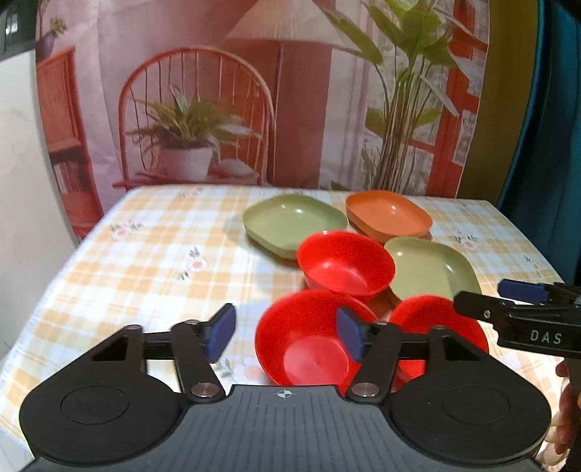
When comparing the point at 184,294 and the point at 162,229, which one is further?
the point at 162,229

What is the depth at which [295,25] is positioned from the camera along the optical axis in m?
0.424

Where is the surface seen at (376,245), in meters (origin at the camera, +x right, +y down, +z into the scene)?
(0.116, 0.000, 0.333)

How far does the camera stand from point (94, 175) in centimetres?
63.4

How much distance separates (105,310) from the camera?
0.281 m

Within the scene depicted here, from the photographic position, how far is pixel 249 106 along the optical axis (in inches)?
21.30

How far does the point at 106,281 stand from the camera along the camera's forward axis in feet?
1.049

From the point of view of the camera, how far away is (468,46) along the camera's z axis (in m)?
0.393

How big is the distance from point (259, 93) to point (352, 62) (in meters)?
0.212

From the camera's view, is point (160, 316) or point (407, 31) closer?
point (160, 316)

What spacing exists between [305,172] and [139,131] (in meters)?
0.433

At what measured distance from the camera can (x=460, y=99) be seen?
483mm

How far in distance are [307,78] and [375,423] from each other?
1.963 ft

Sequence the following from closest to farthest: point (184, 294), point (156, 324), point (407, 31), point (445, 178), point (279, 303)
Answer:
point (279, 303) < point (156, 324) < point (184, 294) < point (407, 31) < point (445, 178)

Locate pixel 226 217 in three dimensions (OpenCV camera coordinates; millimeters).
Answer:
(-103, -49, 461)

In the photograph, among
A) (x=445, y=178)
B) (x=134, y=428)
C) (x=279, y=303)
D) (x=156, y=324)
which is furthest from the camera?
(x=445, y=178)

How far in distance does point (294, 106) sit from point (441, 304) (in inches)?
19.25

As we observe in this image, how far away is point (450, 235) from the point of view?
45.0 cm

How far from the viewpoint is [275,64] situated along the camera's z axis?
48.0cm

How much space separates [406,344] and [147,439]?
3.35 inches

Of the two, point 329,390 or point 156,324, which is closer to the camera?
point 329,390

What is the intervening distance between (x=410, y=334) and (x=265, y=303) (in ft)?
0.782

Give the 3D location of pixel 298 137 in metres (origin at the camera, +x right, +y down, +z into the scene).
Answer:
(0.030, -0.246, 0.588)
